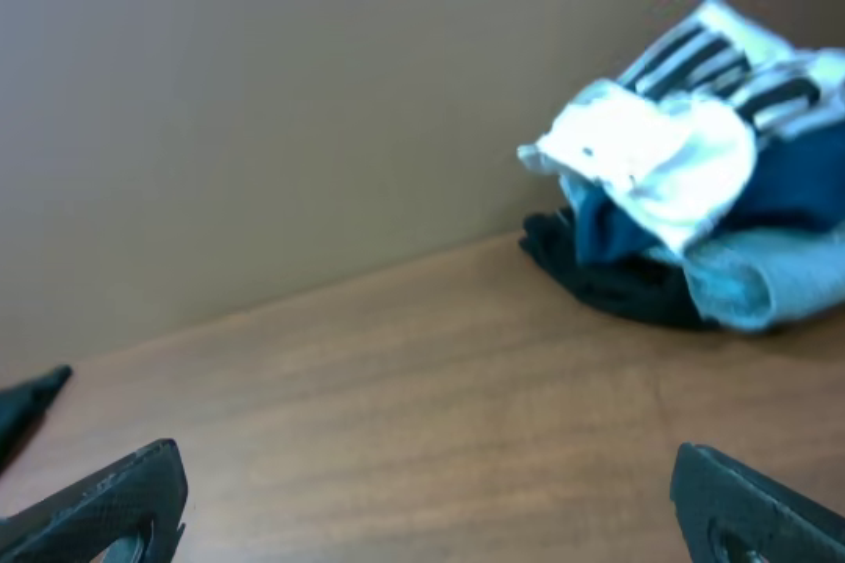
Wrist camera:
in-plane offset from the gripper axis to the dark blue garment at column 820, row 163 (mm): right: 242; up: 6
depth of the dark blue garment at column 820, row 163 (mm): 321
